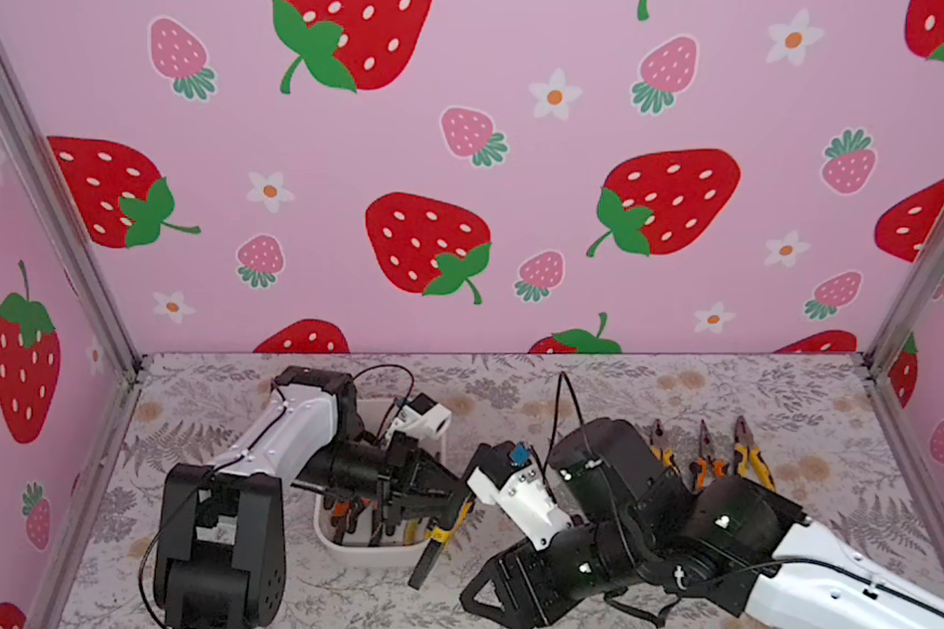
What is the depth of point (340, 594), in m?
0.98
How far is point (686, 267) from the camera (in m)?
1.15
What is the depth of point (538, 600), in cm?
62.0
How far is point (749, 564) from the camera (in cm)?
49.6
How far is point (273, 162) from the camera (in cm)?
102.2
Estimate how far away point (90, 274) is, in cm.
111.2
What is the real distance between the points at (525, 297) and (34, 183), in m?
0.67
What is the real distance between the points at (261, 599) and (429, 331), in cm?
66.8
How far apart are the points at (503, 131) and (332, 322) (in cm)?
40.1
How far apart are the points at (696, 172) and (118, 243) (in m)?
0.80
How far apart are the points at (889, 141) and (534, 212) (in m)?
0.46
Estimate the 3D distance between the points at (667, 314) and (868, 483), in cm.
37.4
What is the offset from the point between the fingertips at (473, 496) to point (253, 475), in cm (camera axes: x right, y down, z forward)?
-18.4, -3.3, -20.7
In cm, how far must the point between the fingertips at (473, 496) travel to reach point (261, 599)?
29.0
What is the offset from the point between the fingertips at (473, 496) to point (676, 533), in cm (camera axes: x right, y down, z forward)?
13.0, -0.2, -33.2
